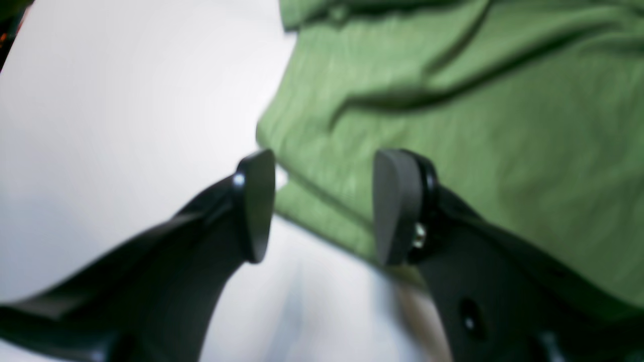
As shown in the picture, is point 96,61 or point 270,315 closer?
point 270,315

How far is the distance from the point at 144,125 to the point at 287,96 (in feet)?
0.414

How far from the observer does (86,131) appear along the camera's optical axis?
0.239 metres

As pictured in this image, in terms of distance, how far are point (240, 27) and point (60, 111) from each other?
18.7 centimetres

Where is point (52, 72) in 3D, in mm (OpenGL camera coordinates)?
(-279, 113, -272)

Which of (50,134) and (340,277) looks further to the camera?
(50,134)

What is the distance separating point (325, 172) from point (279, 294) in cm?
8.6

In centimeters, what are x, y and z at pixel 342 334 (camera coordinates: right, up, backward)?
(0.9, -9.0, -16.3)

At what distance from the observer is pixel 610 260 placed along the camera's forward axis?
155 mm

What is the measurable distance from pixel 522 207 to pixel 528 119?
0.215 ft

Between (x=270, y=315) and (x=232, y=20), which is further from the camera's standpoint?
(x=232, y=20)

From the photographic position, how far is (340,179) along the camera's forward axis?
19.0 cm

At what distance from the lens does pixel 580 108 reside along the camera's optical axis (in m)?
0.187

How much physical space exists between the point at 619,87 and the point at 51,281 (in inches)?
17.05

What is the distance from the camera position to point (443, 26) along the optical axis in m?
0.218

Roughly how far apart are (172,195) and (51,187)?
117 mm

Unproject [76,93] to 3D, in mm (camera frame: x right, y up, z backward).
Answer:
(-239, 86, -256)

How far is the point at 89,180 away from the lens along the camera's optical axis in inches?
8.72

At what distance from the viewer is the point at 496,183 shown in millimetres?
181

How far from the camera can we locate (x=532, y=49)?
204mm

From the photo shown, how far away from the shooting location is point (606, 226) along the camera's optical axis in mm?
162
